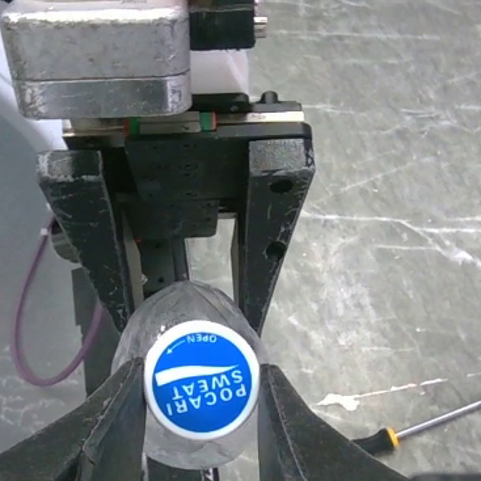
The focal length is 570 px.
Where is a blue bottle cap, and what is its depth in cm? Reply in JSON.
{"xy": [199, 361], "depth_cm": 13.9}
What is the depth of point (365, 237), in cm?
56.6
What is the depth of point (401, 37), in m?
0.637
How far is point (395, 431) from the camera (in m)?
0.496
